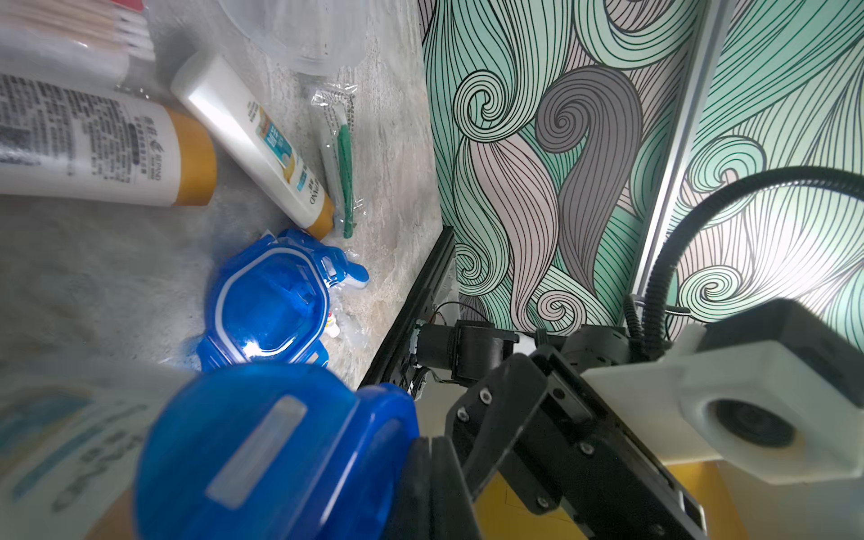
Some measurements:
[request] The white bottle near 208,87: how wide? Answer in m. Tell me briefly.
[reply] Maybe 0.030 m.
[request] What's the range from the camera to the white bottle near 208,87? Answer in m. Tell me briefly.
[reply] It's roughly 0.149 m from the lens.
